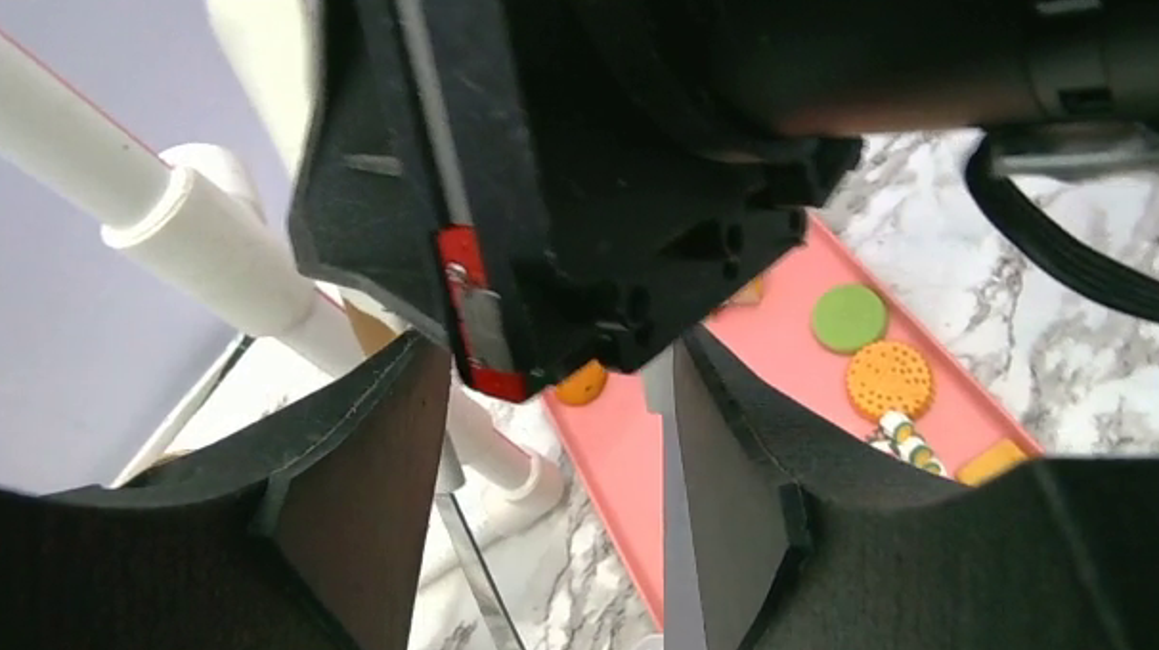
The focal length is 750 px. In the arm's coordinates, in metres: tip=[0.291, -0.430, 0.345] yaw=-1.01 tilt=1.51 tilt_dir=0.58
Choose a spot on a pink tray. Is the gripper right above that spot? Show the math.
Pink tray: pixel (611, 436)
Where the gripper would land: (794, 614)
Offset right in the picture ~ -0.099 m
Offset up in the picture ~ 0.111 m
Picture right, in the arm's axes = (cos(yaw), sin(yaw)) = (cos(-1.01), sin(-1.01)) = (0.532, -0.847)
Picture up, in the arm's axes = (-sin(yaw), cos(yaw)) = (0.847, 0.532)
Move = offset right * picture right + offset up * picture up = -0.099 * (0.532, -0.847) + 0.111 * (0.847, 0.532) = (0.041, 0.143) m
New position = tip + move = (0.291, -0.430) + (0.041, 0.143) = (0.332, -0.287) m
Length of the move = sqrt(0.041**2 + 0.143**2) = 0.149 m
Lined up (within 0.02 m)? 0.149 >= 0.02, so no
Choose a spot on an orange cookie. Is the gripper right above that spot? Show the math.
Orange cookie: pixel (890, 379)
Where the gripper would land: (794, 614)
Offset right in the picture ~ 0.075 m
Offset up in the picture ~ 0.115 m
Picture right, in the arm's axes = (cos(yaw), sin(yaw)) = (cos(-1.01), sin(-1.01)) = (0.532, -0.847)
Picture up, in the arm's axes = (-sin(yaw), cos(yaw)) = (0.847, 0.532)
Move = offset right * picture right + offset up * picture up = 0.075 * (0.532, -0.847) + 0.115 * (0.847, 0.532) = (0.137, -0.002) m
New position = tip + move = (0.291, -0.430) + (0.137, -0.002) = (0.428, -0.432) m
Length of the move = sqrt(0.137**2 + (-0.002)**2) = 0.137 m
Lined up (within 0.02 m)? 0.137 >= 0.02, so no
